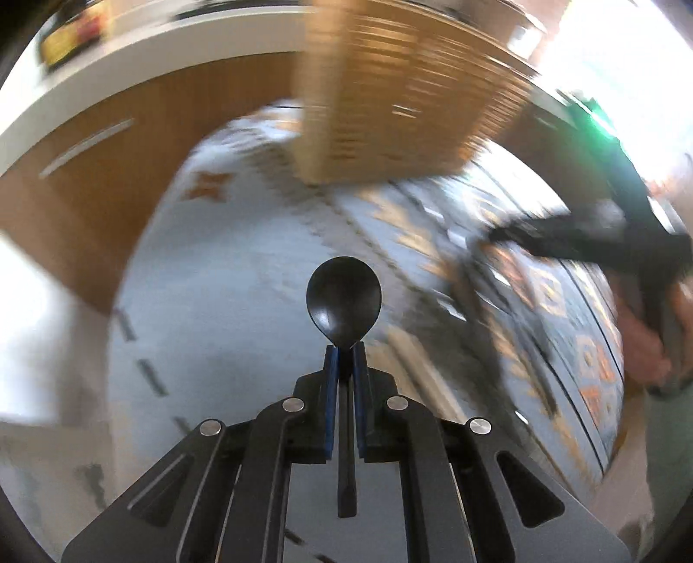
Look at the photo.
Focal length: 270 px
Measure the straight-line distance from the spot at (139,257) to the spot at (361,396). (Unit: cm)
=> 17.1 centimetres.
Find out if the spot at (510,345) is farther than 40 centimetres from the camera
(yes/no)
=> No.
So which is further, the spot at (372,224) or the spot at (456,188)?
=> The spot at (456,188).
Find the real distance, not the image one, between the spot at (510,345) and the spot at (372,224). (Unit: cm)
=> 14.4 centimetres.
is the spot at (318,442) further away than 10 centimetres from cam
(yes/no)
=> No.
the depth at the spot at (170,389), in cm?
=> 11.9 centimetres.
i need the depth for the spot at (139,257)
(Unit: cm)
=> 14.4 centimetres.
